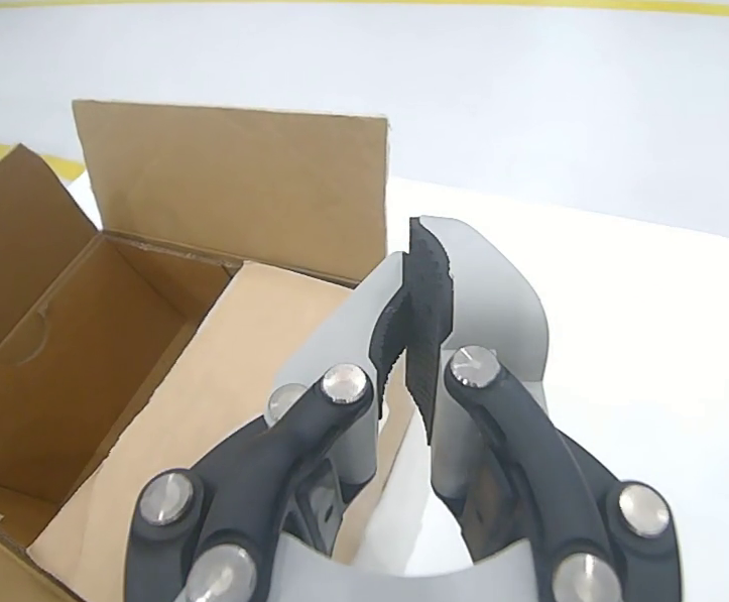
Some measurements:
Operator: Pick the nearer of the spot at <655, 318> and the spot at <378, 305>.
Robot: the spot at <378, 305>
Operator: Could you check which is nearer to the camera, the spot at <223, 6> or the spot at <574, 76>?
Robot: the spot at <574, 76>
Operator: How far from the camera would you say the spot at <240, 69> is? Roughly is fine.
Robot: 2.1m
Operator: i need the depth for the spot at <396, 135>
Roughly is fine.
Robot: 1.6m
